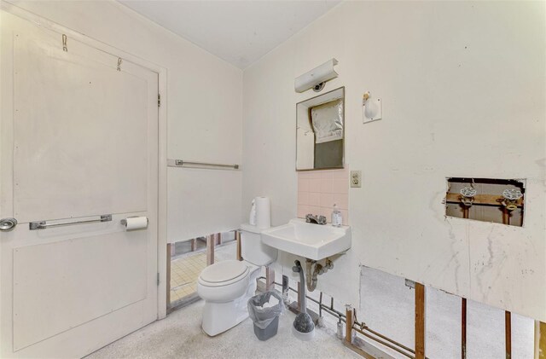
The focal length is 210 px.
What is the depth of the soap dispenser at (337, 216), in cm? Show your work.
Endpoints: (335, 203), (336, 226)
Real span: about 16.5 cm
Apparent span = sqrt((336 - 335)^2 + (226 - 203)^2) = 23 px
Depth = focal length * real span / apparent span = 210 * 16.5 / 23 = 150.7 cm
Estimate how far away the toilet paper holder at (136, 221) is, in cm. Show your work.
Endpoints: (120, 220), (148, 222)
Real span: about 21.2 cm
Apparent span = sqrt((148 - 120)^2 + (222 - 220)^2) = 28 px
Depth = focal length * real span / apparent span = 210 * 21.2 / 28 = 159.0 cm
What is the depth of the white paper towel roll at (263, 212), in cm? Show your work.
Endpoints: (262, 196), (263, 228)
Real span: about 30.3 cm
Apparent span = sqrt((263 - 262)^2 + (228 - 196)^2) = 32 px
Depth = focal length * real span / apparent span = 210 * 30.3 / 32 = 198.8 cm
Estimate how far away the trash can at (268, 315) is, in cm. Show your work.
Endpoints: (265, 291), (265, 340)
Real span: about 37.1 cm
Apparent span = 340 - 291 = 49 px
Depth = focal length * real span / apparent span = 210 * 37.1 / 49 = 159.0 cm
